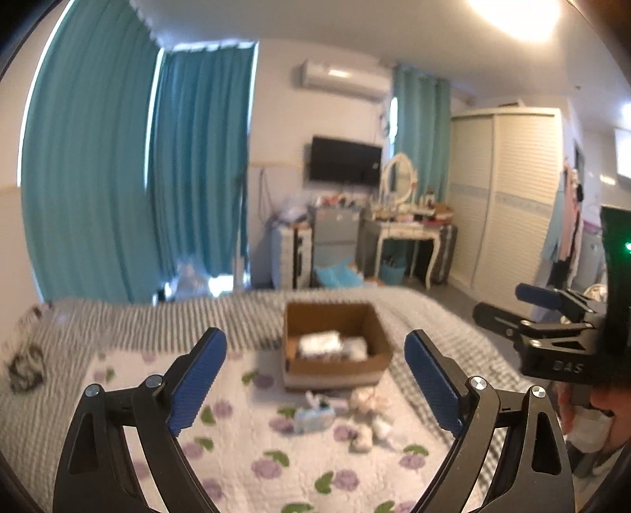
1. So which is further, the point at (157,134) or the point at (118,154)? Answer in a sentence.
Between the point at (157,134) and the point at (118,154), the object deeper in the scene is the point at (157,134).
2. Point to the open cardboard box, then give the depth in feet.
(335,343), 1.5 feet
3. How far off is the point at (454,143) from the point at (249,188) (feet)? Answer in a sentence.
Between the point at (249,188) and the point at (454,143), the distance is 7.7 feet.
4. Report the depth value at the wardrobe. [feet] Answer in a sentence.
As far as I can tell, the wardrobe is 5.5 feet from the camera.
